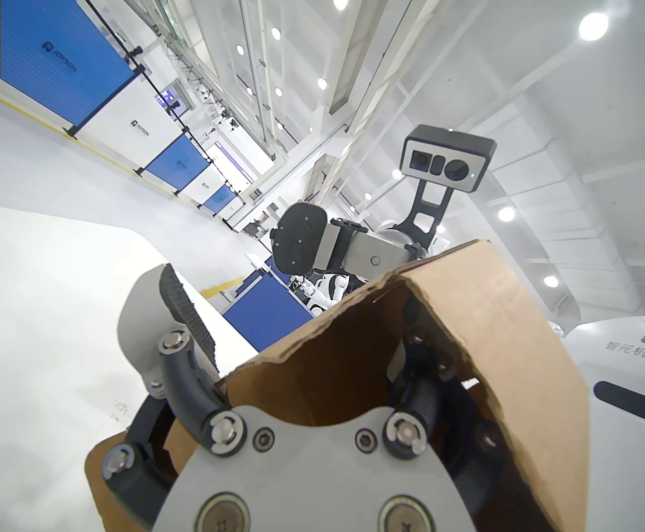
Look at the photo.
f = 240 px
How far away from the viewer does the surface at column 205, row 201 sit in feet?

roughly 17.9 feet

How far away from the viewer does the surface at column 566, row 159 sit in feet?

roughly 9.5 feet

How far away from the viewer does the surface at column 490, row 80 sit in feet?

roughly 9.6 feet

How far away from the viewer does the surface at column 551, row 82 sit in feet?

roughly 8.0 feet

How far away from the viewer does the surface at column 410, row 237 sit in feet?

roughly 0.8 feet

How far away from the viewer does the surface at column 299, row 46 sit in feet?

roughly 13.8 feet

